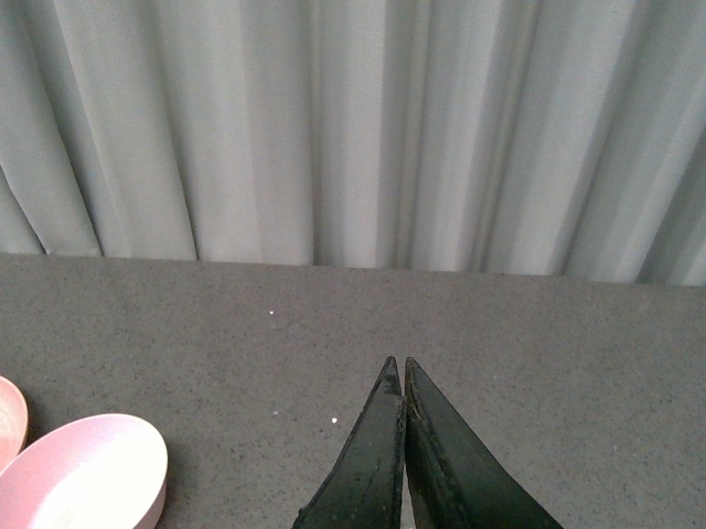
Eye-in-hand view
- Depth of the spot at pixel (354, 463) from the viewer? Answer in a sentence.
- I'd say 6.8 cm.
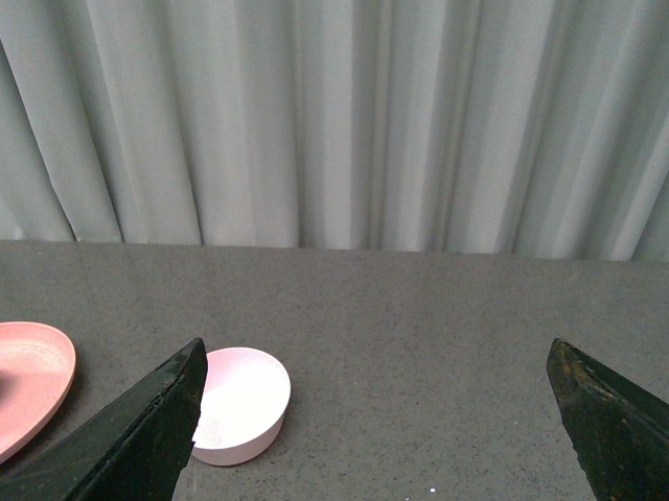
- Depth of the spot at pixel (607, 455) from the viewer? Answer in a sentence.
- I'd say 8.0 cm.
